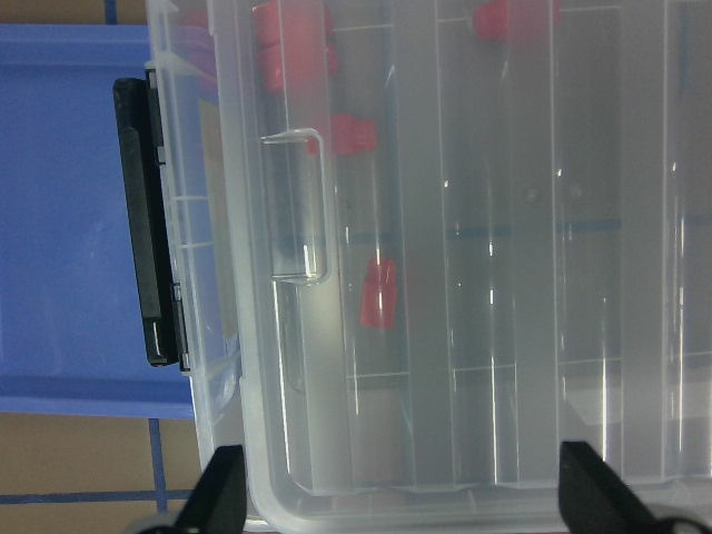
What's the camera depth reading for the point at (157, 470)?
Roughly 49.3 cm

Along the viewing direction, how far away is the point at (108, 50)?
Roughly 43.7 cm

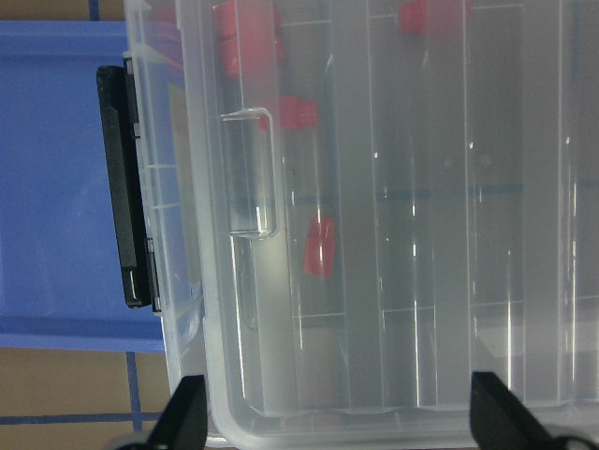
What's the camera depth reading for the point at (34, 164)?
Roughly 46.4 cm

Along the viewing direction, how far away is the point at (118, 24)?
Roughly 43.1 cm

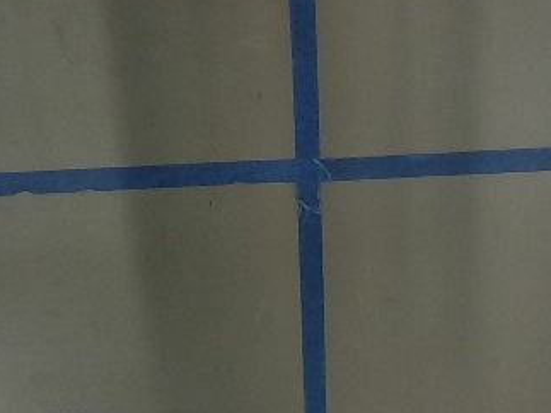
What's the camera depth reading for the point at (374, 376)?
Roughly 36.0 cm

Along the viewing direction, how far away is the point at (17, 62)?
Roughly 30.2 cm

